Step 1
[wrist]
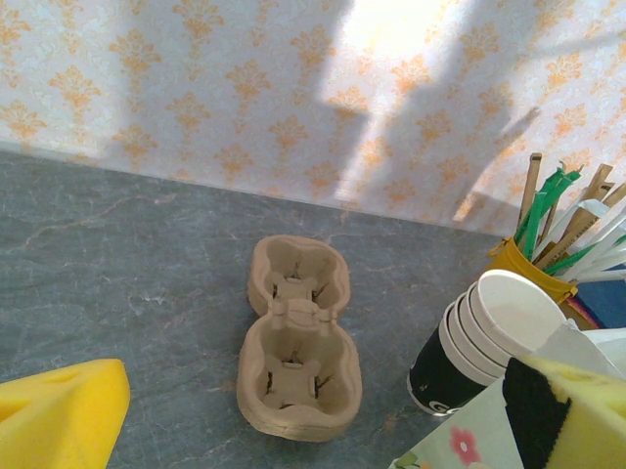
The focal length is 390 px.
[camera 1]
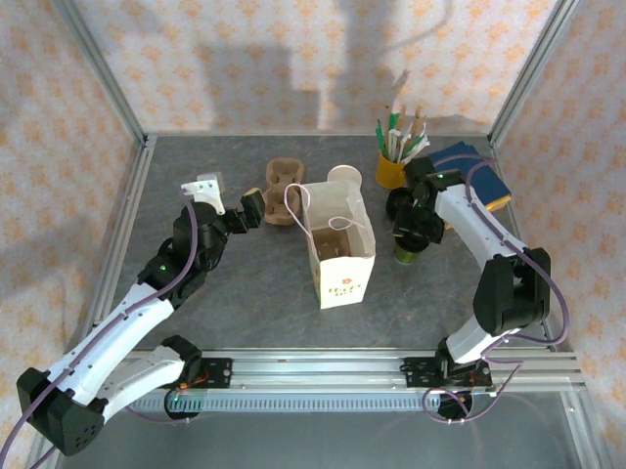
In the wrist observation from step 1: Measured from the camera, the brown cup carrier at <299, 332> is 365 millimetres away.
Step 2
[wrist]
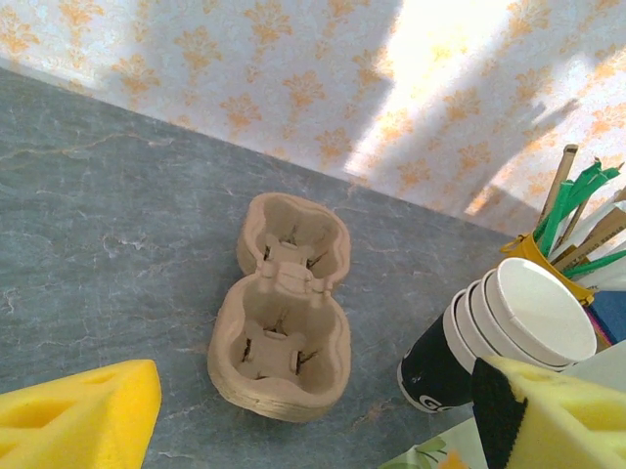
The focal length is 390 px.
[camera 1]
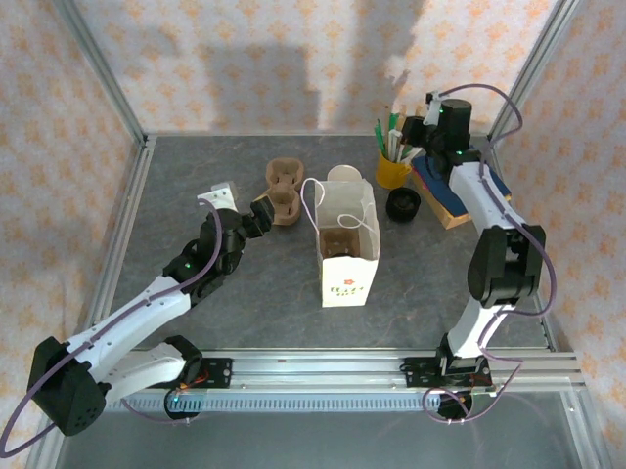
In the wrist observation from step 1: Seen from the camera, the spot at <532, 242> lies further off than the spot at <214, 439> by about 136 millimetres.
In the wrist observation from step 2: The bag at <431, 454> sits 263 millimetres from the camera.
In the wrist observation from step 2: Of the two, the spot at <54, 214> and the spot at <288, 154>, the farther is the spot at <288, 154>.
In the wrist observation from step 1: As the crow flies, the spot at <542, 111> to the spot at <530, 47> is 112 millimetres.
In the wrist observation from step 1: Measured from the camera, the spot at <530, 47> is 520 millimetres away.
